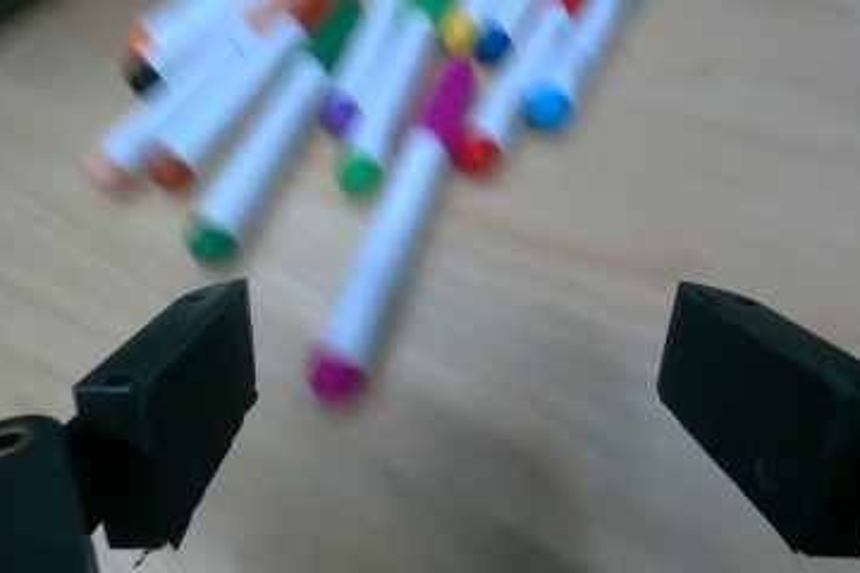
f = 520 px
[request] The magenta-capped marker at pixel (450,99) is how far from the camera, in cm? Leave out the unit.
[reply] 18.4
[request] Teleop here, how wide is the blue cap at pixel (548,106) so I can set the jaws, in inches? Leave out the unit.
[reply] 0.6
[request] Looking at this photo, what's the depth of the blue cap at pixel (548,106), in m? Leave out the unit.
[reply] 0.179
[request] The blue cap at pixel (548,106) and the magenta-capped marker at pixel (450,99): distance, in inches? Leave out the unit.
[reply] 1.3
